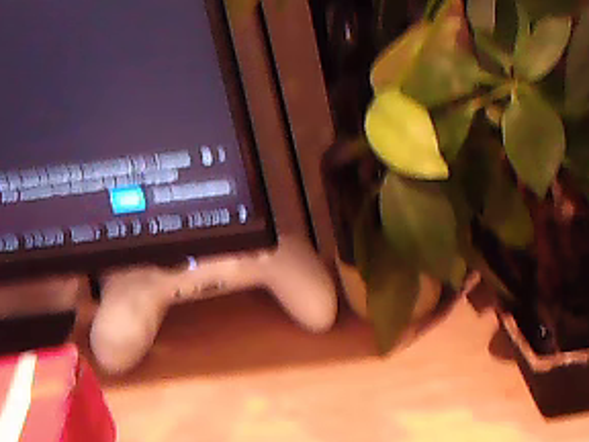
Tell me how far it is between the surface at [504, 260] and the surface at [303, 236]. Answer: Roughly 150 mm
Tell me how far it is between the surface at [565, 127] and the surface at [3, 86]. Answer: Roughly 261 mm
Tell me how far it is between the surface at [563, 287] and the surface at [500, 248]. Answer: Roughly 48 mm
